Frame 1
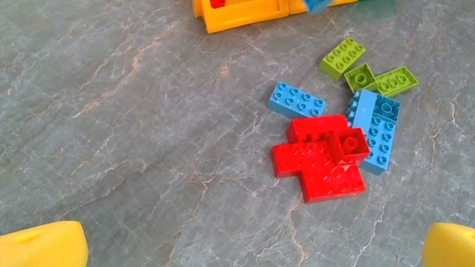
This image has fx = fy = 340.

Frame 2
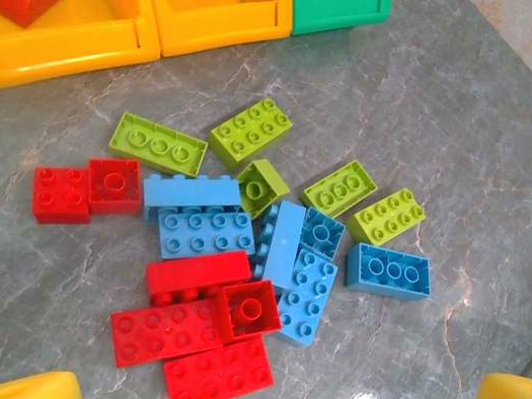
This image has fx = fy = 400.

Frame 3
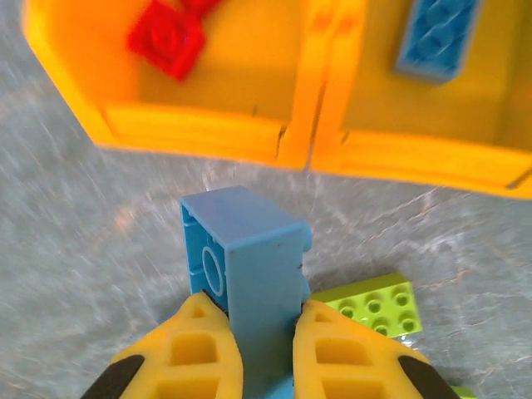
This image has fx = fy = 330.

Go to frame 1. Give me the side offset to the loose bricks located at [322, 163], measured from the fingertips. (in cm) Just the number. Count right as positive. 7.4
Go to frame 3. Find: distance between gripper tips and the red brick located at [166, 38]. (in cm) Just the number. 16.0
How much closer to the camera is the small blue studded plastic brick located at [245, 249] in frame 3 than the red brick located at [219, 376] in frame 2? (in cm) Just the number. 17.6
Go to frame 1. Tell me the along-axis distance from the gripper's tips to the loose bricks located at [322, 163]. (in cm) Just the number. 24.1
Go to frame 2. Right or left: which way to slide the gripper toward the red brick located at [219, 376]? left
